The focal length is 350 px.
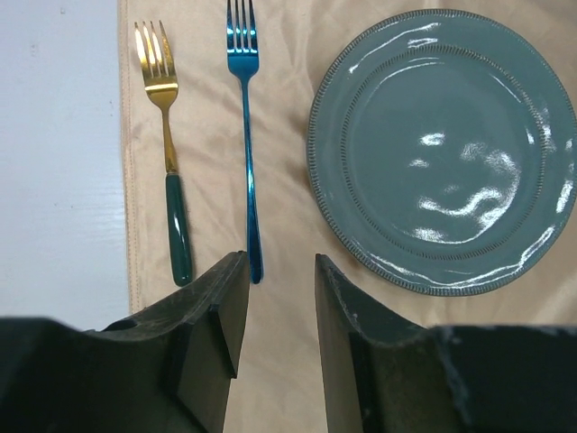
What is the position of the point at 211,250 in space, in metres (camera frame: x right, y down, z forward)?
(-0.060, 0.022, 0.261)

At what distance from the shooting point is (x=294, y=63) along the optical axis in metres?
0.273

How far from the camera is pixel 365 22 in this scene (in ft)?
0.925

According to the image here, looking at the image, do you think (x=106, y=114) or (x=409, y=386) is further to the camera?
(x=106, y=114)

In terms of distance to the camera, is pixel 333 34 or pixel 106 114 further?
pixel 333 34

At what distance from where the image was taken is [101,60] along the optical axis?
0.259 metres

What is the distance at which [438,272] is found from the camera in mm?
263

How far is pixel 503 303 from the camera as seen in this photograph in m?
0.283

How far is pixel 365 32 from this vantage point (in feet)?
0.857

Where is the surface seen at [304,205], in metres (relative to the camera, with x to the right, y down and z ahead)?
(0.009, -0.011, 0.270)

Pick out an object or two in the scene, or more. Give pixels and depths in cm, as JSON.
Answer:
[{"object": "teal handle", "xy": [178, 230], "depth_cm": 25.1}, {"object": "blue fork", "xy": [245, 135], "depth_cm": 26.5}, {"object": "plate", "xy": [442, 149], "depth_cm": 27.6}]

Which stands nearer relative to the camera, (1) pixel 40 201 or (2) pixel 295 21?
(1) pixel 40 201

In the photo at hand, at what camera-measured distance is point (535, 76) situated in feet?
0.913

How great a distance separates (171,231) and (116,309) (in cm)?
7.0

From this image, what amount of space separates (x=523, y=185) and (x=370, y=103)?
13.9 centimetres

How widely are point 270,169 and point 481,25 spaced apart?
0.200 metres

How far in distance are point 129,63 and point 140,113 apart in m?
0.038

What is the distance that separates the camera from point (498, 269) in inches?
10.52
